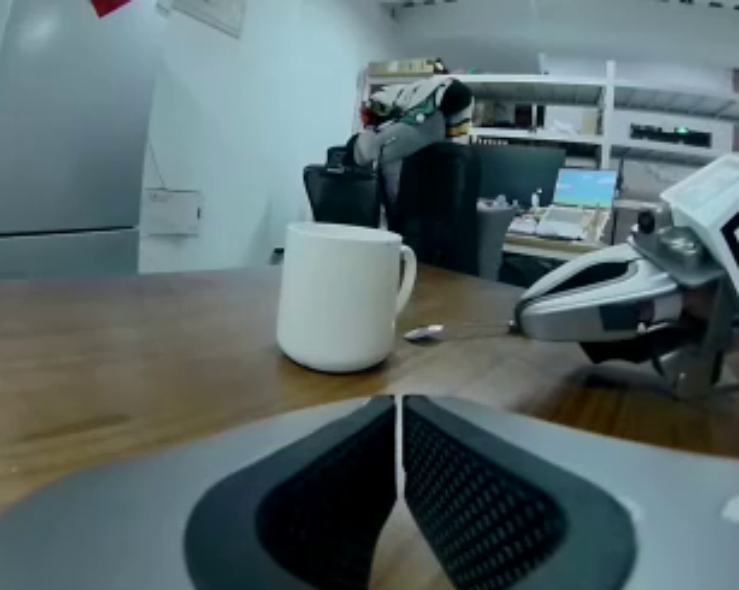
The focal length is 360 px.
1. What depth would a depth sensor at the camera report for the surface at (123,56)? No need to be exact.
31 inches
2. How far is the surface at (687,405) from me, looking through this camera? No need to be exact.
8 inches
3. Depth order question: does the surface at (191,34) come after the surface at (227,379) going away from the camera? (yes/no)
yes
4. How far away from the viewer does the surface at (229,386) sit? No need to be exact.
9 inches
5. How far does the camera sit from the surface at (651,3)? No need to be exact.
68 inches
6. Distance from camera to the surface at (619,393): does it exceed 4.8 inches? (yes/no)
yes
7. what's the real distance the surface at (651,3) to the surface at (687,405)
No need to be exact.
132 inches
